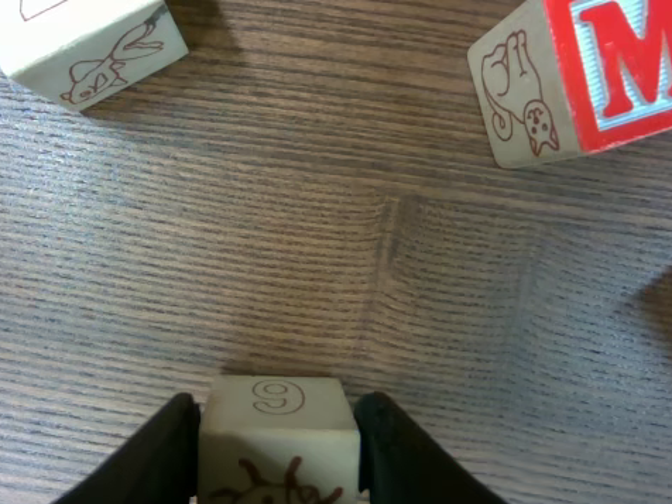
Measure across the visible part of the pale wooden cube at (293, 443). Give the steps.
Physical size ≈ 2.8 cm
Edge pixels: (199, 441), (359, 445)
Size in pixels = √((359 − 199)² + (445 − 441)²) = 160 px
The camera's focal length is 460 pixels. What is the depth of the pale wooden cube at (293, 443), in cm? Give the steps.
Depth = focal length × physical size / size in pixels = 460 × 2.8 / 160 = 8.1 cm
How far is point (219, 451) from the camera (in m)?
0.080
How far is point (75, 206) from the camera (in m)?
0.111
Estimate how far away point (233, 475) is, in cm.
8.0
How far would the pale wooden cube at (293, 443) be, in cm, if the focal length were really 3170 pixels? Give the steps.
Depth = focal length × physical size / size in pixels = 3170 × 2.8 / 160 = 55.5 cm
